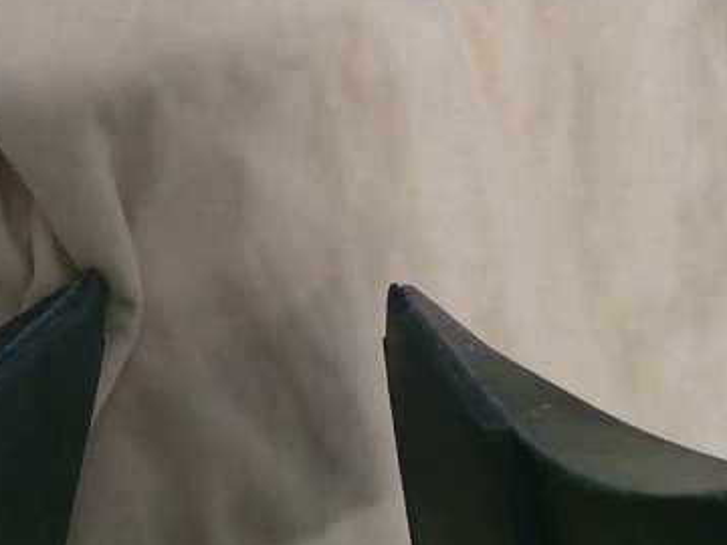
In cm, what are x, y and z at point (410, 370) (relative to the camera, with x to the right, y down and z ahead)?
(0.7, 1.5, 12.6)

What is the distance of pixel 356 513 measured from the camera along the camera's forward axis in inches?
6.73

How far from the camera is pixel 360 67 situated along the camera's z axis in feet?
0.563

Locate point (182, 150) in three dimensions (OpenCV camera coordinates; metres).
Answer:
(-0.036, -0.024, 0.152)

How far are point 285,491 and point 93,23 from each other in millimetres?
101

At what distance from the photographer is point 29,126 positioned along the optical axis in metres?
0.137

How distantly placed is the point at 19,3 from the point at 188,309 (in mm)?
67

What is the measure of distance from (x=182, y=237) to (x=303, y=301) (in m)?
0.029

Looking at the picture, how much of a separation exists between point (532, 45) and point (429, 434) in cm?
13.6

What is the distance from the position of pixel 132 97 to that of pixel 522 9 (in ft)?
0.379

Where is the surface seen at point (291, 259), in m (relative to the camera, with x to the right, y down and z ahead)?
(-0.015, -0.003, 0.163)

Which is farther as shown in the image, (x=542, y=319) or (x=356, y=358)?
(x=542, y=319)

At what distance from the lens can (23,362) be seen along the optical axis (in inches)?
3.95

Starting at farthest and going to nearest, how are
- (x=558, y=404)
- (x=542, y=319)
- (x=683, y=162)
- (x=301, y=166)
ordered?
(x=683, y=162)
(x=542, y=319)
(x=301, y=166)
(x=558, y=404)

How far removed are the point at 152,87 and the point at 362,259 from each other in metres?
0.058

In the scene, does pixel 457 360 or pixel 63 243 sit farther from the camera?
pixel 63 243

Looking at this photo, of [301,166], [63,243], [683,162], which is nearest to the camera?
[63,243]

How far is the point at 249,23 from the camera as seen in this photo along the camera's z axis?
0.159m

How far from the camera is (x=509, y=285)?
0.674ft

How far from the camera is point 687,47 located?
0.251 meters

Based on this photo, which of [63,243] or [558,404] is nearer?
[558,404]

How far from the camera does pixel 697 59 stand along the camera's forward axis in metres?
0.253

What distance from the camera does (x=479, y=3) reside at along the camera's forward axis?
20.4 centimetres
